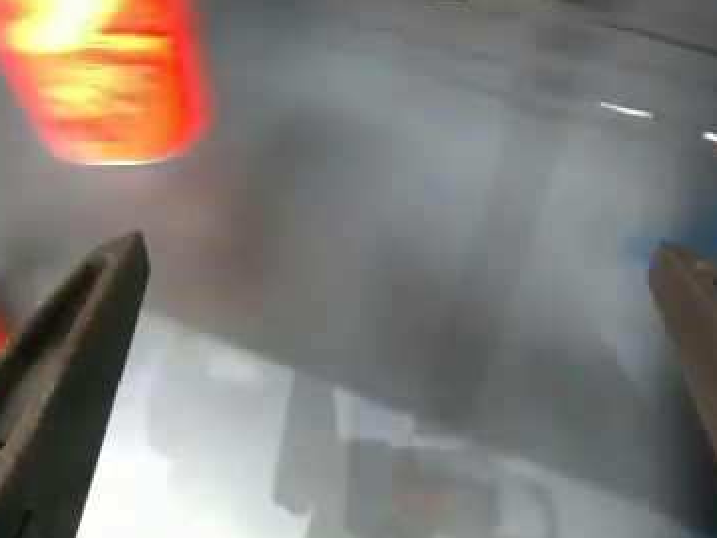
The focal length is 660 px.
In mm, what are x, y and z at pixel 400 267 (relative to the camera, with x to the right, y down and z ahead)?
(18, -1, 289)

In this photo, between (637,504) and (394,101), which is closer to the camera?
(637,504)

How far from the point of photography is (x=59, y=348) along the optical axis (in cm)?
9.1

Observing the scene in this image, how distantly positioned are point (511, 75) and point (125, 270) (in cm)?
25.7

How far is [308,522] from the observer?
0.771 ft

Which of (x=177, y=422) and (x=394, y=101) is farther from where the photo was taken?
(x=394, y=101)

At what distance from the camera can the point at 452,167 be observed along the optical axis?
1.039 ft

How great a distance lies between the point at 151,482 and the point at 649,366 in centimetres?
20.2

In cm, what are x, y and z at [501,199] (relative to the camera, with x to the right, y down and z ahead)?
(6.7, -3.3, 30.8)

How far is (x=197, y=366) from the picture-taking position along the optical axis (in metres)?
0.265

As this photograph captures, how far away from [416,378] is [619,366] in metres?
0.084

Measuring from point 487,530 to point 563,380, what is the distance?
0.225 ft

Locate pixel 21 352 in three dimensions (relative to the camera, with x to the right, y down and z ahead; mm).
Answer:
(-46, 11, 89)

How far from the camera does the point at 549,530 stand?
0.773 feet

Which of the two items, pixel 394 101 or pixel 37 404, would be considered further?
pixel 394 101

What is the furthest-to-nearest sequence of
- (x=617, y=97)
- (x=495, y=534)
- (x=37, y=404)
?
(x=617, y=97), (x=495, y=534), (x=37, y=404)

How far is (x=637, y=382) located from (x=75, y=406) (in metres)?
0.234

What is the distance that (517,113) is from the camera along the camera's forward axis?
324 millimetres

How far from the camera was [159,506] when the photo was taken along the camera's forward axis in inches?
9.33

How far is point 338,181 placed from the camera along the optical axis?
1.023 ft

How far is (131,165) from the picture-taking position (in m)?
0.315

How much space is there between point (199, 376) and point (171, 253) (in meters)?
0.060

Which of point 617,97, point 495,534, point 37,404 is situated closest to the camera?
point 37,404
